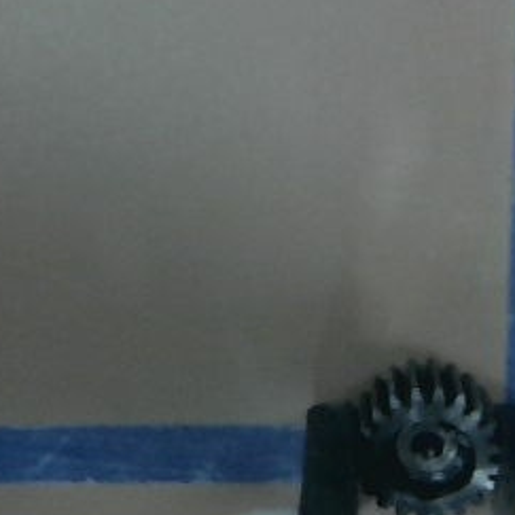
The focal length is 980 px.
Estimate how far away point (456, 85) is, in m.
0.146
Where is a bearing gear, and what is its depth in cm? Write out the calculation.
Location: (429, 422)
Endpoints: (366, 443), (495, 438)
Apparent span = sqrt((495 - 366)^2 + (443 - 438)^2) = 129 px
Physical span: about 2.0 cm
Distance from the camera = focal length * physical span / apparent span = 980 * 2.0 / 129 = 15.2 cm
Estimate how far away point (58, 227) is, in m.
0.149
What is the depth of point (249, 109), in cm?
14.6
